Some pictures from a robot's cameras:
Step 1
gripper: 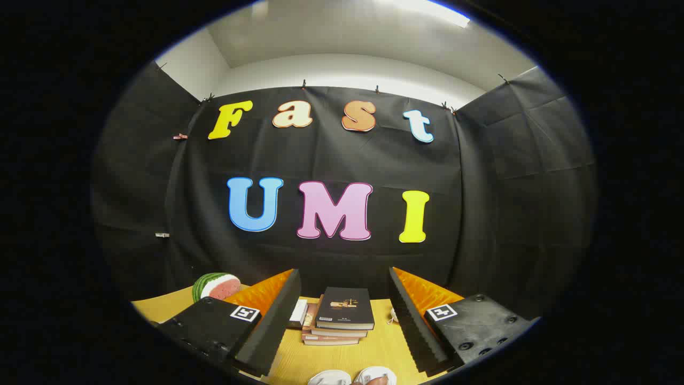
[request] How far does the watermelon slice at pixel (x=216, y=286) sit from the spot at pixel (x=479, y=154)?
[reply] 1.577 m
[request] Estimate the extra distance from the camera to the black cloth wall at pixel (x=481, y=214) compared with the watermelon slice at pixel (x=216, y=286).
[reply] 0.355 m
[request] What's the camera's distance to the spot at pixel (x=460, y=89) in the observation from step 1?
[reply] 0.988 m
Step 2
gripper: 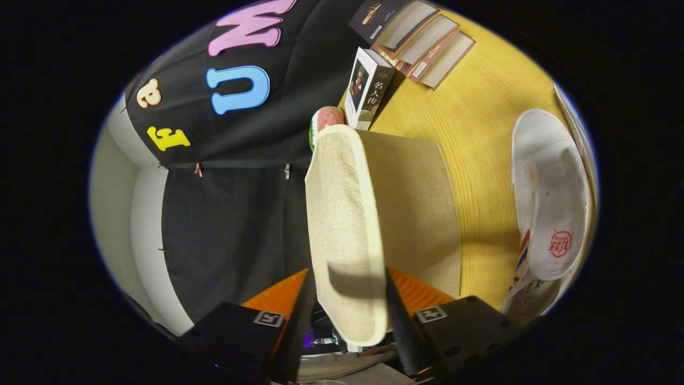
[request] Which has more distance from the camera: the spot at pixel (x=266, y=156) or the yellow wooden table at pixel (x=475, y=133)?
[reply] the spot at pixel (x=266, y=156)
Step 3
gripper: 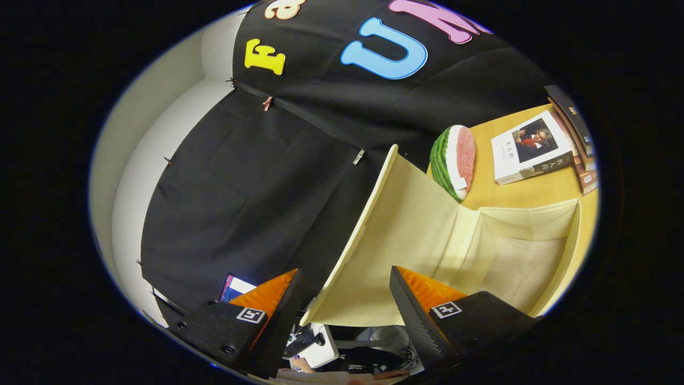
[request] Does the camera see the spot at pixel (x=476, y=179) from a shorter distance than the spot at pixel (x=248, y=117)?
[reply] yep
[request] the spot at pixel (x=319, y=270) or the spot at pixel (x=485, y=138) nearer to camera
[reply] the spot at pixel (x=485, y=138)
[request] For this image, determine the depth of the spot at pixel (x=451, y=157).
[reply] 0.451 m
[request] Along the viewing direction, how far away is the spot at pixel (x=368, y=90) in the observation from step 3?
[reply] 0.681 m
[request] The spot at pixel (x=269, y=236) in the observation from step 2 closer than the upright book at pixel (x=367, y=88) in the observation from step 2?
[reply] nope
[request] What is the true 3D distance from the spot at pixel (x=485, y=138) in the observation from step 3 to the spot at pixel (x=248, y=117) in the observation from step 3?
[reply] 1.321 m
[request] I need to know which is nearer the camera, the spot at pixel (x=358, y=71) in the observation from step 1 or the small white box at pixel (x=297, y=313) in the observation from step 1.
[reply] the small white box at pixel (x=297, y=313) in the observation from step 1
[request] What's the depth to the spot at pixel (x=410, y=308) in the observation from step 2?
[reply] 0.076 m
